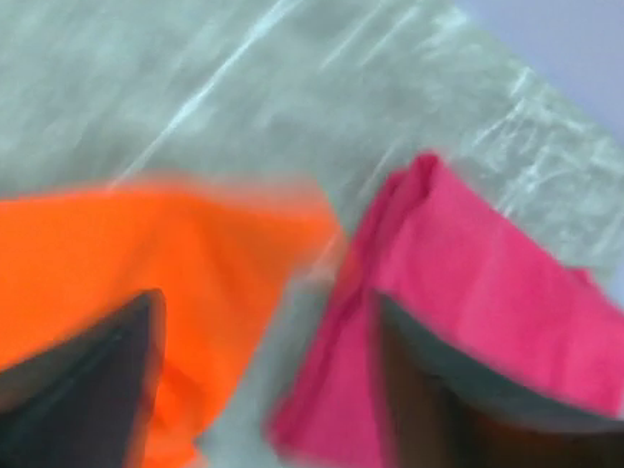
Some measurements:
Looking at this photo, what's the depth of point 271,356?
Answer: I'd estimate 337 mm.
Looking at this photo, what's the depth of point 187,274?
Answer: I'd estimate 300 mm.
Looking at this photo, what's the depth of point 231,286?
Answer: I'd estimate 312 mm.
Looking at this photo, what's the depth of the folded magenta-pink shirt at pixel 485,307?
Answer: I'd estimate 373 mm.
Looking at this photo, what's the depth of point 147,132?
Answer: I'd estimate 292 mm.
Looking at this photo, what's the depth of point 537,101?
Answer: I'd estimate 414 mm.
